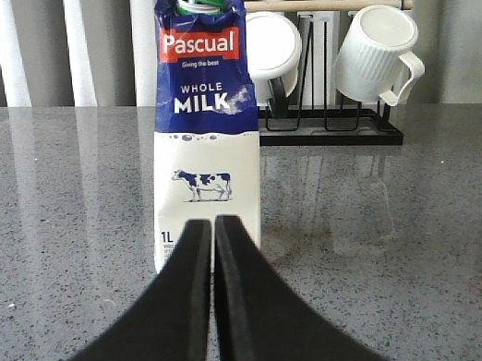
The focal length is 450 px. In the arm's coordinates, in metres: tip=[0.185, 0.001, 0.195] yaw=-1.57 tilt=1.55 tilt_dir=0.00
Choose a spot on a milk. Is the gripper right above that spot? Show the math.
Milk: at (206, 115)
Going straight down, the gripper lands: below the picture
Offset right in the picture ≈ -0.007 m
Offset up in the picture ≈ 0.168 m
Picture right, in the arm's axes = (cos(yaw), sin(yaw)) = (cos(-1.57), sin(-1.57)) = (0.001, -1.000)
Picture up, in the arm's axes = (-sin(yaw), cos(yaw)) = (1.000, 0.001)
Move = offset right × picture right + offset up × picture up = -0.007 × (0.001, -1.000) + 0.168 × (1.000, 0.001) = (0.168, 0.007) m
New position = tip + move = (0.185, 0.001) + (0.168, 0.007) = (0.353, 0.008) m
Length of the move = √(0.168² + 0.007²) = 0.168 m
Lined up (within 0.02 m)? 0.168 ≥ 0.02, so no
